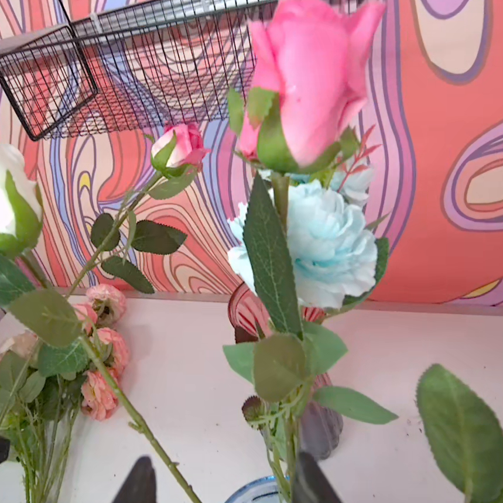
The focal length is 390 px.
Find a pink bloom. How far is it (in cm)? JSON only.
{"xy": [311, 48], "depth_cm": 13.7}
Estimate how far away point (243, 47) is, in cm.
51.3
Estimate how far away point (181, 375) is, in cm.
62.4
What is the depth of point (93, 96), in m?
0.62
